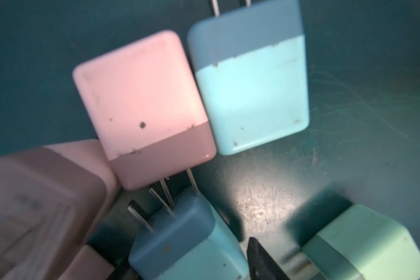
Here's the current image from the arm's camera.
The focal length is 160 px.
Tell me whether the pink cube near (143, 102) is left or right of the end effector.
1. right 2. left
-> 2. left
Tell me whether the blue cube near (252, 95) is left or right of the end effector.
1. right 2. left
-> 1. right
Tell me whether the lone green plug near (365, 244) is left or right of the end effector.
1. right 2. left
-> 1. right
